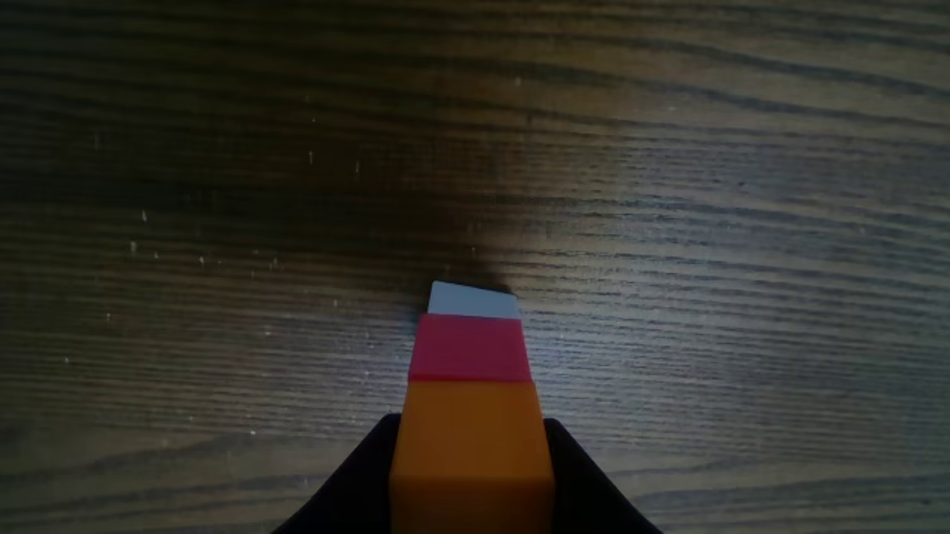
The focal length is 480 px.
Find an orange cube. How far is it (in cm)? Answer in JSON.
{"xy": [469, 473], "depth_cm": 7.3}
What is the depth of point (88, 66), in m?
0.12
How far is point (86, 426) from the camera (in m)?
0.17
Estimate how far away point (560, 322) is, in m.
0.15
